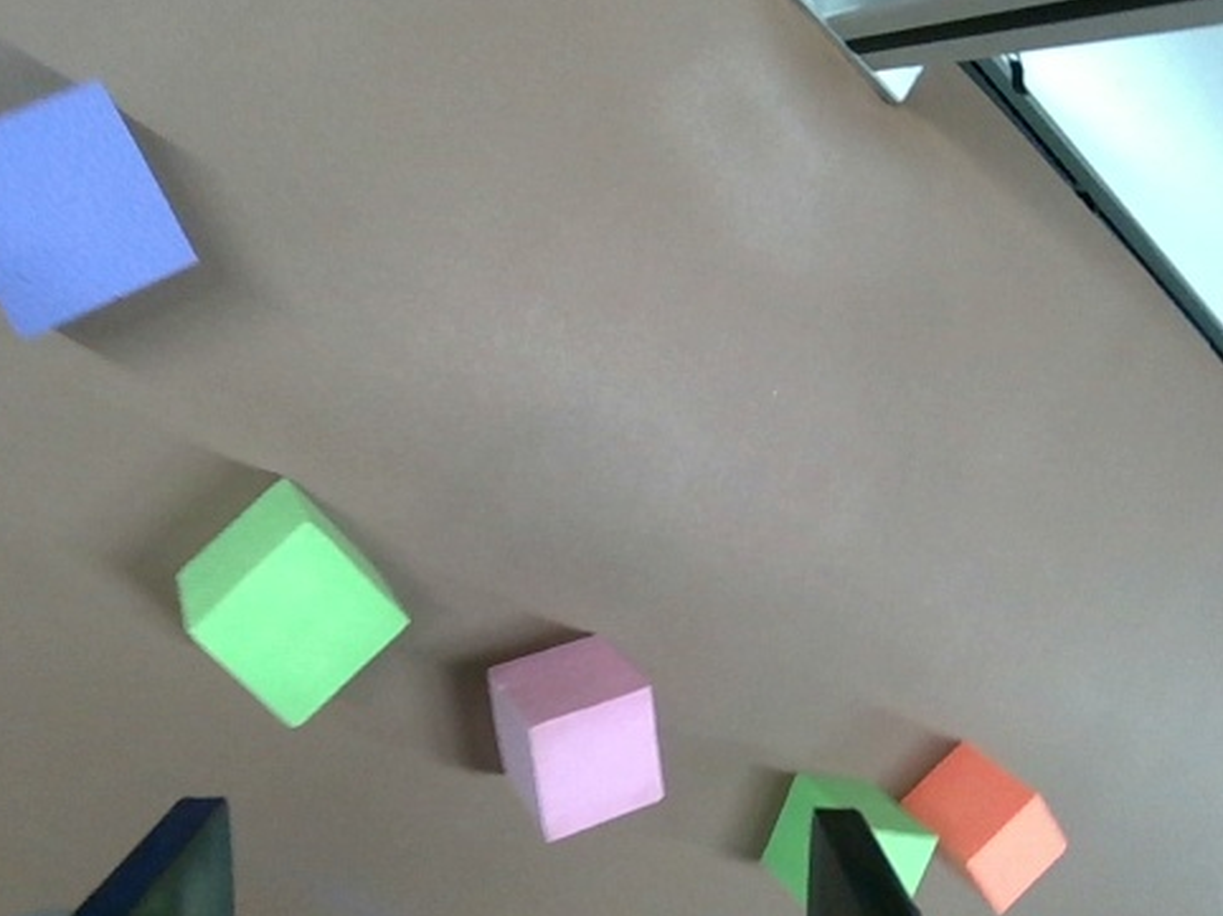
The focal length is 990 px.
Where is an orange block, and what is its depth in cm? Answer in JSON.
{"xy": [995, 828], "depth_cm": 57.9}
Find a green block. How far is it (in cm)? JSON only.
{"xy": [285, 605], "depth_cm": 36.3}
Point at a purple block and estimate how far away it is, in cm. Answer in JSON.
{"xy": [572, 706], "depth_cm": 43.3}
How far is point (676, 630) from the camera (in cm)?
51.4
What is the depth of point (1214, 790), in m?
0.770
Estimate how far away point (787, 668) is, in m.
0.553
